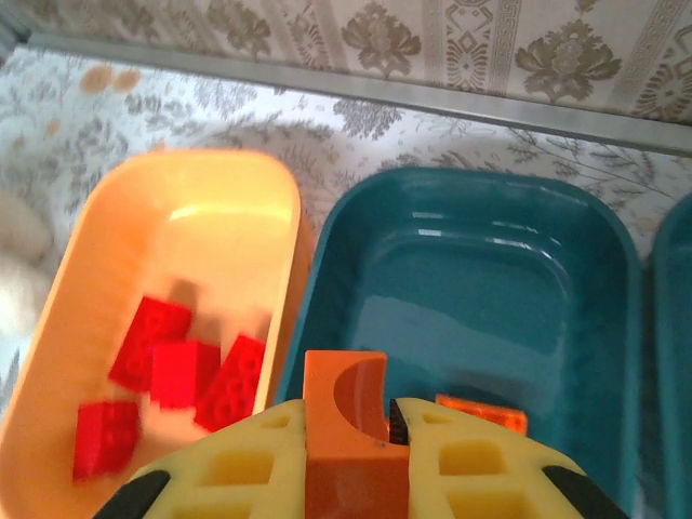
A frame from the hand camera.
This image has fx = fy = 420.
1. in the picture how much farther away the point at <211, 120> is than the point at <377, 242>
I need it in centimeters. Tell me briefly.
9.0 cm, approximately.
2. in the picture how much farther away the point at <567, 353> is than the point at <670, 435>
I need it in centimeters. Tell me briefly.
7.2 cm, approximately.
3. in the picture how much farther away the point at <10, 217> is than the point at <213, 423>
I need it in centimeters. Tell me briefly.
8.1 cm, approximately.
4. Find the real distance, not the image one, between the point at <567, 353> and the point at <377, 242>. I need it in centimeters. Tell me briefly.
Roughly 13.7 cm in a straight line.
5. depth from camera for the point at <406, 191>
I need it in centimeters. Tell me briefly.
26.2 cm or so.
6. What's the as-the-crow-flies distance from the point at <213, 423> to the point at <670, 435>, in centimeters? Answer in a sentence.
The distance is about 24.1 cm.
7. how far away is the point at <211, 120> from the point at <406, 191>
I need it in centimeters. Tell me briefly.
Around 22.1 cm.
